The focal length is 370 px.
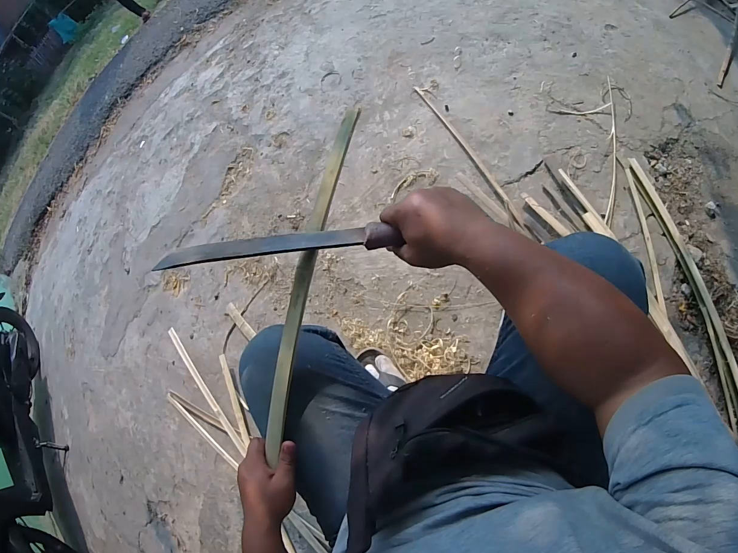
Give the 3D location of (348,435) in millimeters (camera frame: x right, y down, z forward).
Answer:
(-30, 194, 427)

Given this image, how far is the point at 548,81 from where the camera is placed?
85.7 cm

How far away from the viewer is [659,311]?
0.614 metres

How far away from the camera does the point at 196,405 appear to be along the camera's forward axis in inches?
35.67

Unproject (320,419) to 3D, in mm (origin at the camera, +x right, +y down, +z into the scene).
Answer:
(-63, 173, 430)

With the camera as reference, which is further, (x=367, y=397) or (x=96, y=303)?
(x=96, y=303)

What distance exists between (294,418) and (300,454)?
0.164ft

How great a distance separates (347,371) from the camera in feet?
1.585

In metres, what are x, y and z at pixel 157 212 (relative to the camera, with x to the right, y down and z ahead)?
(-0.775, -0.234, 1.178)

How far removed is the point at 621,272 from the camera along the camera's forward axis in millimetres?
328

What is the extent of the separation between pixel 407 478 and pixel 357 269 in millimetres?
637

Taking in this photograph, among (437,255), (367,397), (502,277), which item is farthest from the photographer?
(367,397)

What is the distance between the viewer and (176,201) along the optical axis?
46.17 inches

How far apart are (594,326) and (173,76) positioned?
6.902 feet

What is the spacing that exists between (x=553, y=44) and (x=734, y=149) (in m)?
0.651

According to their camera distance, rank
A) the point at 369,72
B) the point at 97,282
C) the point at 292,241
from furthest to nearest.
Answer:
the point at 97,282, the point at 369,72, the point at 292,241

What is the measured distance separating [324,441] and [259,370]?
12.2 cm

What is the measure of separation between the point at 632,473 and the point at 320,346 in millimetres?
397

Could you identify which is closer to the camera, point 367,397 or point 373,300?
point 367,397

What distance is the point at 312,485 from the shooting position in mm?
430

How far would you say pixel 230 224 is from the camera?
3.435 feet

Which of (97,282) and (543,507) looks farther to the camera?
(97,282)

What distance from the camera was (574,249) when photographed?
358mm
